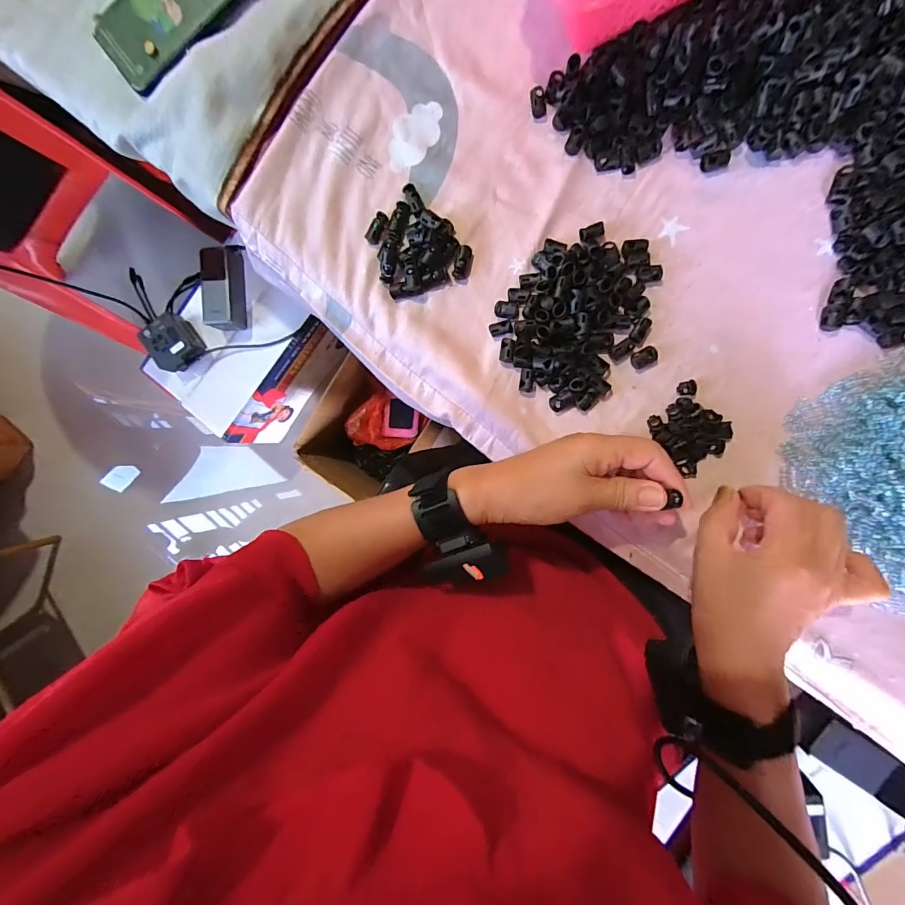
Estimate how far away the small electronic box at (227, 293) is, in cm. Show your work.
Edges: (220, 246), (226, 331)
Physical size ≈ 14.9 cm
Apparent size = √((226 - 220)² + (331 - 246)²) = 85 px
Focal length ≈ 400 px
Depth = focal length × physical size / apparent size = 400 × 14.9 / 85 = 70.1 cm
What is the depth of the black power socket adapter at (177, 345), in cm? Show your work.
Edges: (153, 319), (190, 366)
Physical size ≈ 10.4 cm
Apparent size = √((190 - 153)² + (366 - 319)²) = 60 px
Depth = focal length × physical size / apparent size = 400 × 10.4 / 60 = 69.3 cm
